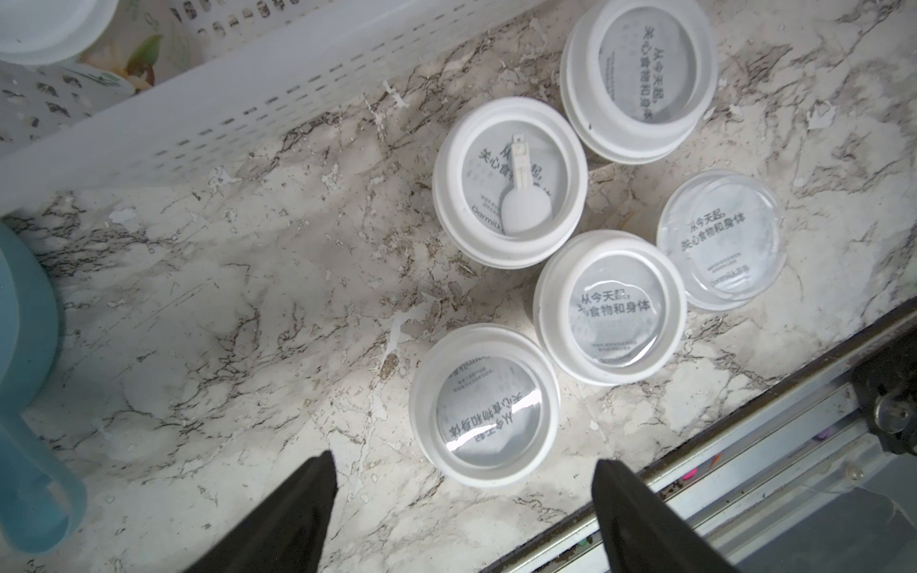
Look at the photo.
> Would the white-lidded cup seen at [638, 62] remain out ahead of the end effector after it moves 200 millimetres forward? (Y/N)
N
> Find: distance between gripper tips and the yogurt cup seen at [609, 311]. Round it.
approximately 10 centimetres
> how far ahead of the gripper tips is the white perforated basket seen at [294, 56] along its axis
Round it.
approximately 6 centimetres
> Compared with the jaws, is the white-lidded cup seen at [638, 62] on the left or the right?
right
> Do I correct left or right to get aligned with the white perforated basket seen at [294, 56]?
left
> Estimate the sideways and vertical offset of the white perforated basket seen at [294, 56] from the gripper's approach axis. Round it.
left 5 centimetres, up 10 centimetres
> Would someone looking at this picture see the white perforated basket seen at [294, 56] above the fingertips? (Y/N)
Y
